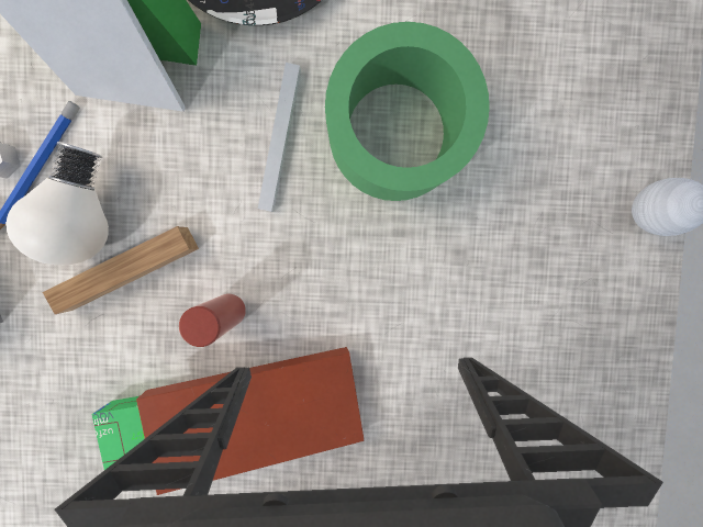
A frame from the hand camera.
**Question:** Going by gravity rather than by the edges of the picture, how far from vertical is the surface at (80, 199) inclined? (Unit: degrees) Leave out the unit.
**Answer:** 24

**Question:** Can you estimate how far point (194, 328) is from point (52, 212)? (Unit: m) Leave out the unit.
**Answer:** 0.119

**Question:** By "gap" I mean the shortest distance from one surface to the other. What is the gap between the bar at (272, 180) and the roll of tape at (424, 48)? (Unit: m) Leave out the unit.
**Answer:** 0.030

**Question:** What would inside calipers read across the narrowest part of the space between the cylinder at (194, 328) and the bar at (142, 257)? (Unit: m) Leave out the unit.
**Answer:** 0.041

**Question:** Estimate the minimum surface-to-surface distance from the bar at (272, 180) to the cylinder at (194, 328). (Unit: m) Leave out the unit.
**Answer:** 0.072

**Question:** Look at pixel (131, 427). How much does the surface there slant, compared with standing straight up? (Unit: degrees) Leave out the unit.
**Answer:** 90

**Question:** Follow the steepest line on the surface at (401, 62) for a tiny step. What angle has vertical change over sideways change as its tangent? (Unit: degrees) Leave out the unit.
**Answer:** 90

